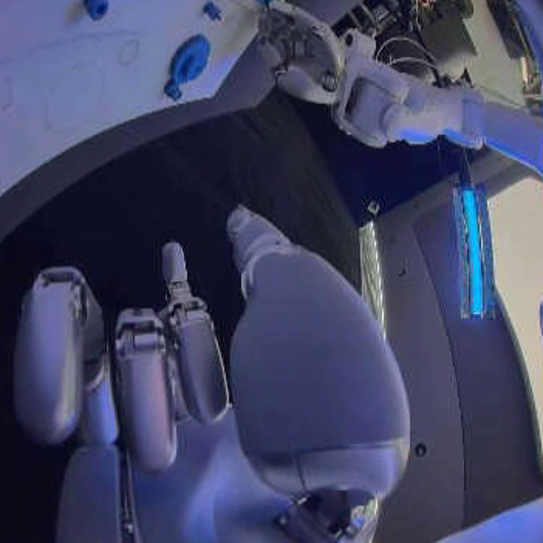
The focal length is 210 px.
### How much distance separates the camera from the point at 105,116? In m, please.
Its depth is about 0.163 m.

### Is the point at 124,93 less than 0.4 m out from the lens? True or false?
true

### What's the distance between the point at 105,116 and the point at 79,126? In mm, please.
Approximately 37 mm.

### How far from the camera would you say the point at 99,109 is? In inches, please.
It's 5.8 in away.

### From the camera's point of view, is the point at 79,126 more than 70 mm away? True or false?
true

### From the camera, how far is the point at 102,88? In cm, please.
That's 13.1 cm.

